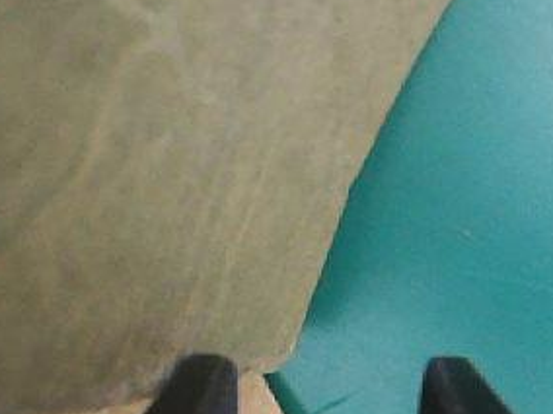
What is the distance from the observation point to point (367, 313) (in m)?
0.228

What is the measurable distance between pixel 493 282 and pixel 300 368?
5.1 centimetres

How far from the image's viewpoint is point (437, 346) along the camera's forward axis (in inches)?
8.84

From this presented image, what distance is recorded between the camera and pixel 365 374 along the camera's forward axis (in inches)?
9.03

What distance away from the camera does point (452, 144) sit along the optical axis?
220 mm

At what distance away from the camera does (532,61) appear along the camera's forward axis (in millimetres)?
213

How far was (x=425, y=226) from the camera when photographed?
223mm

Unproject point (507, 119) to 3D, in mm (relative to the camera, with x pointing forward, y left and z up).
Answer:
(216, -52, 20)

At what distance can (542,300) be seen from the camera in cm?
21.7

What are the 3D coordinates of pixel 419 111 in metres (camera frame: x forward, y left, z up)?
(0.221, -0.033, 0.022)

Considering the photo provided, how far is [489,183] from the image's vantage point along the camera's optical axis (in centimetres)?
21.8

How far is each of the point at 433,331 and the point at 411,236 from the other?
0.90 inches

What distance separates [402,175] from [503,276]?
33mm

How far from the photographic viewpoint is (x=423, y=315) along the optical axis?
0.737 ft

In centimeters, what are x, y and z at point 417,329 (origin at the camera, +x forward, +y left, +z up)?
(22.5, -3.3, -2.9)
